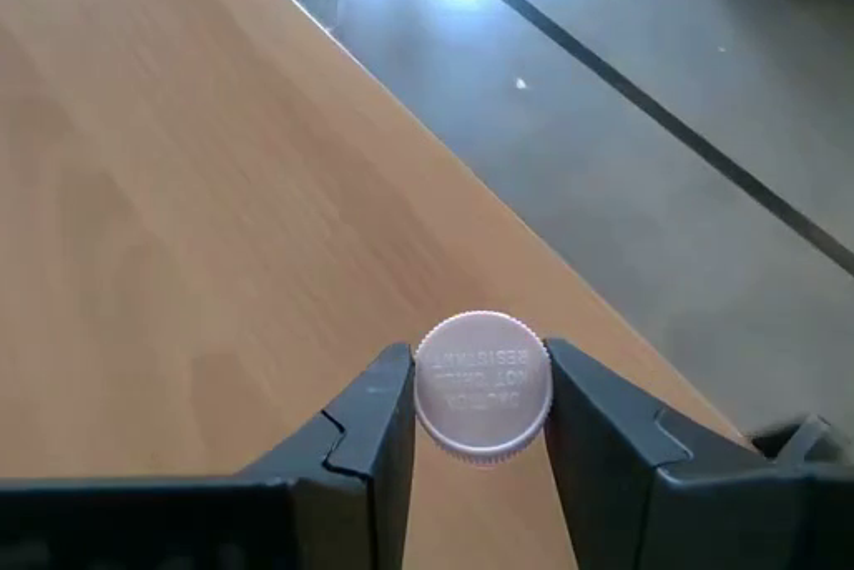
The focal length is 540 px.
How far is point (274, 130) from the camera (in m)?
0.229
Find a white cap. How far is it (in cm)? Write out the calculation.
Position in the image: (482, 364)
Opposite edges: (480, 311), (485, 464)
Size in pixels = sqrt((485 - 480)^2 + (464 - 311)^2) = 153 px
True size: about 2.8 cm
Depth = focal length * true size / size in pixels = 540 * 2.8 / 153 = 9.9 cm
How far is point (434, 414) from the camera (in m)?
0.097
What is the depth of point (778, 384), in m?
1.274
